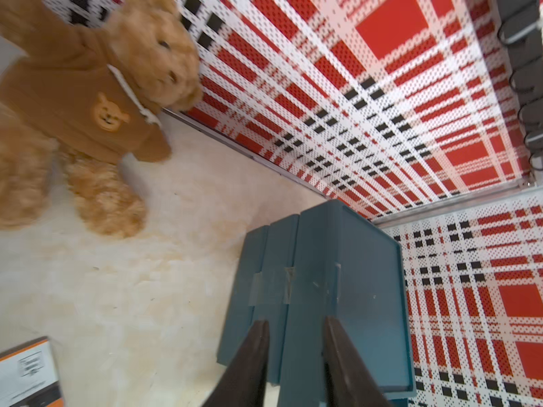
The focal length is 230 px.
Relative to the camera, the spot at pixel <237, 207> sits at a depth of 47 cm.
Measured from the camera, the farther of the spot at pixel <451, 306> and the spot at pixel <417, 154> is the spot at pixel <451, 306>.
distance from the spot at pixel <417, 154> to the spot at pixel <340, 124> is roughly 21 cm
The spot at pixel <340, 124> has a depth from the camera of 46 cm.
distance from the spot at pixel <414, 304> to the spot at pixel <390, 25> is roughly 70 cm
